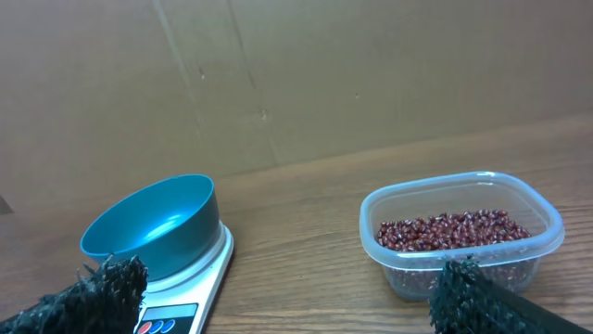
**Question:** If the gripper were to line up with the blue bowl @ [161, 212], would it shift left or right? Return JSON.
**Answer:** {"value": "left"}

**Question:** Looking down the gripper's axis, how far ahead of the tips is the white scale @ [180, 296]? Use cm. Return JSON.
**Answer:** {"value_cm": 17.6}

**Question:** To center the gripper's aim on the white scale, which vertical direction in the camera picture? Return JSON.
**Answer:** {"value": "down"}

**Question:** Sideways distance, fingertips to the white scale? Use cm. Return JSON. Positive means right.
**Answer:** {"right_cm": -13.1}

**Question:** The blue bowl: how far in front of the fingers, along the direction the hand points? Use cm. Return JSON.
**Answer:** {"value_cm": 30.9}

